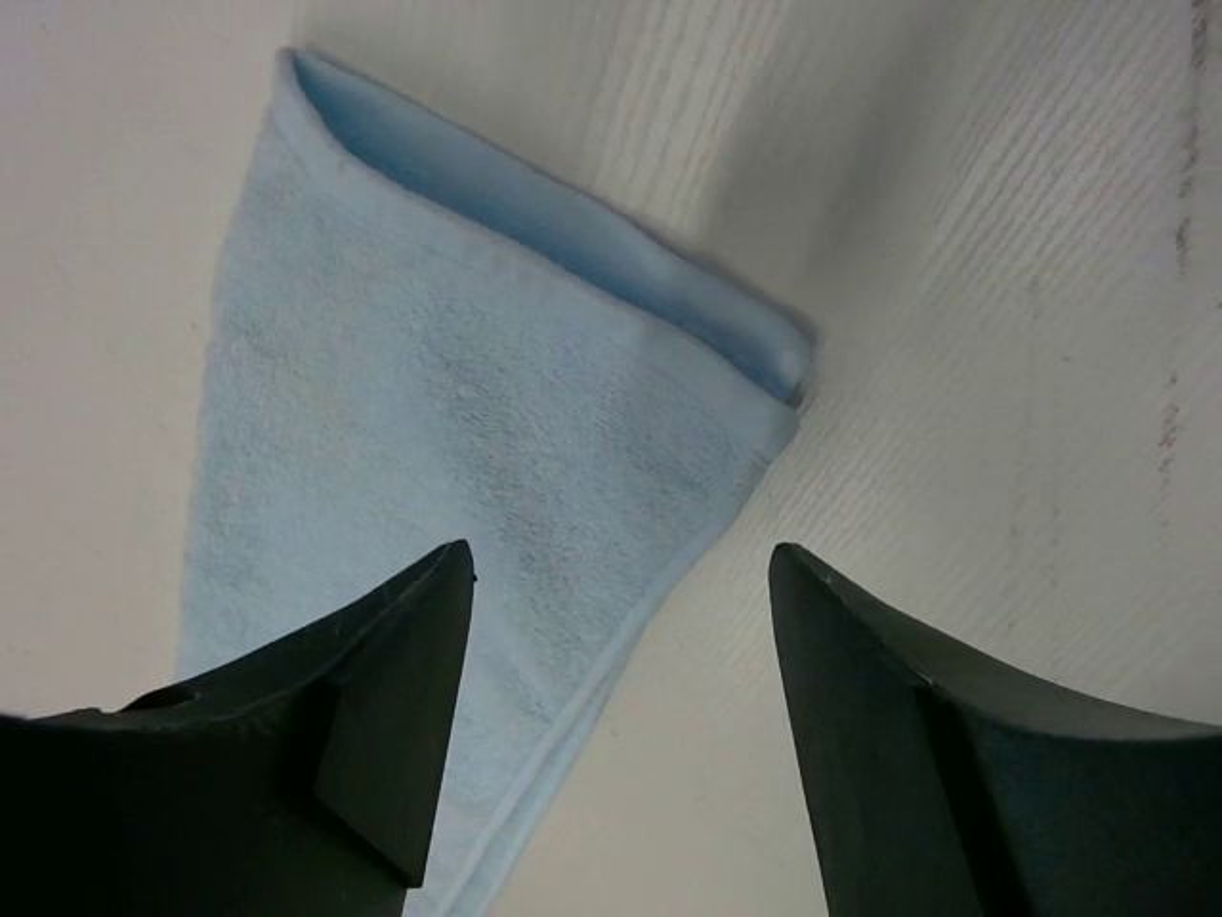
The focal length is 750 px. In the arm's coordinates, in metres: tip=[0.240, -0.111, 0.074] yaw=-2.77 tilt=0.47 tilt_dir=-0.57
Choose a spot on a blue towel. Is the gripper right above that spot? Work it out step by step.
Blue towel: pixel (455, 352)
Where the gripper would land: (693, 419)
Gap right in the image ≈ -0.070 m
Gap up in the image ≈ 0.012 m
Image right, in the arm's axes = (cos(yaw), sin(yaw)) = (cos(-2.77), sin(-2.77)) = (-0.932, -0.363)
Image up, in the arm's axes = (-sin(yaw), cos(yaw)) = (0.363, -0.932)
Move = gap right × image right + gap up × image up = -0.070 × (-0.932, -0.363) + 0.012 × (0.363, -0.932) = (0.070, 0.014) m
New position = tip + move = (0.240, -0.111) + (0.070, 0.014) = (0.310, -0.097) m
Length of the move = √(0.070² + 0.014²) = 0.071 m
Lined up (within 0.02 m)? 0.071 ≥ 0.02, so no
